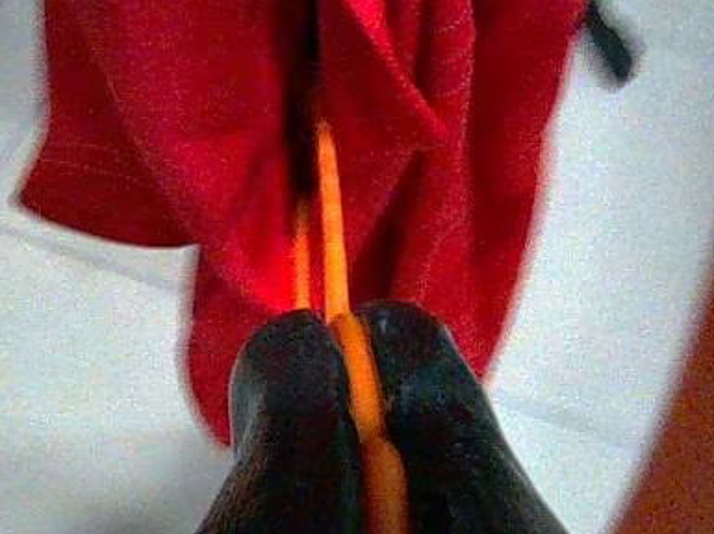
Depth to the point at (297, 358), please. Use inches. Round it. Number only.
3
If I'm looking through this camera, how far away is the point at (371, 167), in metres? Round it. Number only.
0.14
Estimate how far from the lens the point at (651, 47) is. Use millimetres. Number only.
907
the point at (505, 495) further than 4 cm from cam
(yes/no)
Yes.
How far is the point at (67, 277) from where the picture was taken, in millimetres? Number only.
822
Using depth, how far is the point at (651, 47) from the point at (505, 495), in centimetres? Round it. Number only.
94
